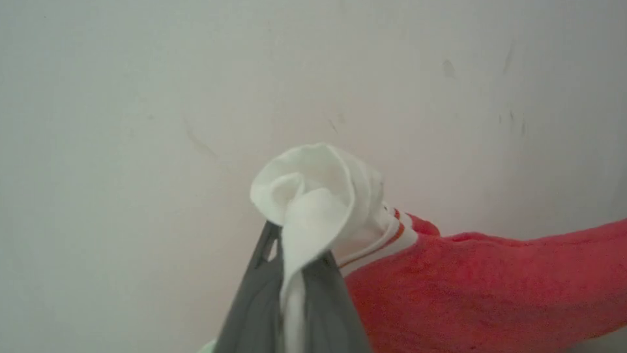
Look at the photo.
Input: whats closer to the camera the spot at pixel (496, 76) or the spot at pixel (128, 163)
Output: the spot at pixel (128, 163)
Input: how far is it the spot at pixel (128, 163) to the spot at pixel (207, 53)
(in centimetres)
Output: 9.8 centimetres
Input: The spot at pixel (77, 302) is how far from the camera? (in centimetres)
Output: 25.0 centimetres
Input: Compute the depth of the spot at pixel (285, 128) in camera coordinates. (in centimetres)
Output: 23.2 centimetres
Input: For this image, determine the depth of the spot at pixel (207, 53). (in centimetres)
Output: 22.3 centimetres
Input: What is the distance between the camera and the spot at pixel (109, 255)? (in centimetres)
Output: 23.6 centimetres
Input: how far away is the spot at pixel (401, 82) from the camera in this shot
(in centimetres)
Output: 24.5 centimetres
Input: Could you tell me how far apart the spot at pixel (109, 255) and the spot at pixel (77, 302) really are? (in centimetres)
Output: 5.8 centimetres
